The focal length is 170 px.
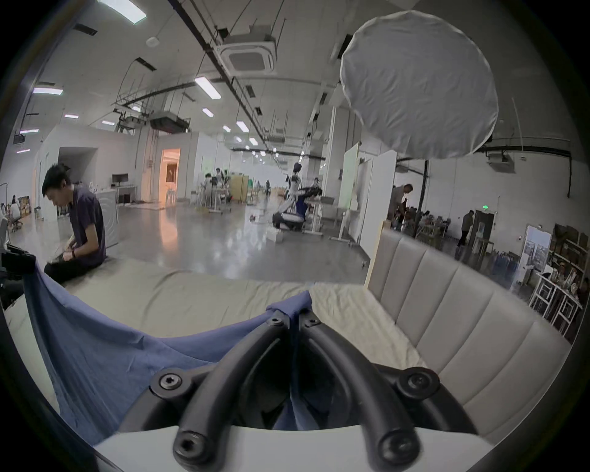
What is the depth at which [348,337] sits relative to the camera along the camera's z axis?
1.771 feet

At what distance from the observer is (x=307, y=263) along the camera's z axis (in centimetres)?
238.0

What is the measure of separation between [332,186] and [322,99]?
10.824 feet

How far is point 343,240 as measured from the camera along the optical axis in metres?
3.601

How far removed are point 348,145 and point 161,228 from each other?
5867mm

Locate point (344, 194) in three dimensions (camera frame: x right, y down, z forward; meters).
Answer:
(1.144, -0.970, 3.852)

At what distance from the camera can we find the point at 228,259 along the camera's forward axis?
2183 mm

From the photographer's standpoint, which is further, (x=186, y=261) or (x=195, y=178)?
(x=195, y=178)

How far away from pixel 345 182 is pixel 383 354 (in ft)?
12.983

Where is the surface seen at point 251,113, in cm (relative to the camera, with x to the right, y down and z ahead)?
(-180.2, -505.0, 588.8)

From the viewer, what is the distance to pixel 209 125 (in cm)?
588.5

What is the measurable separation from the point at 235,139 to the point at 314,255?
6.654 metres

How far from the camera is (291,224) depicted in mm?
3839

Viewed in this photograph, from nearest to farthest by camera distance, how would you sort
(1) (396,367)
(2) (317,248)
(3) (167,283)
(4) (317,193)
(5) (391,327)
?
(1) (396,367), (5) (391,327), (3) (167,283), (2) (317,248), (4) (317,193)

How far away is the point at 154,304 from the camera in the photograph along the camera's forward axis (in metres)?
0.520

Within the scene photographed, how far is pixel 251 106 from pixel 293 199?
5.285 meters

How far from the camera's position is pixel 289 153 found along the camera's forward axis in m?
6.544

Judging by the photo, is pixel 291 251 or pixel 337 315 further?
pixel 291 251

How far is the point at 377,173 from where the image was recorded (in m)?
2.628

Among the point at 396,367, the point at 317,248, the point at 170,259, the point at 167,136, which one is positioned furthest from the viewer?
the point at 167,136

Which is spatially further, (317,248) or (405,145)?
(317,248)

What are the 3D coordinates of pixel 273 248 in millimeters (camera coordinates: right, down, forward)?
(-358, 198, 2779)

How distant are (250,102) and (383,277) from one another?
7805 mm
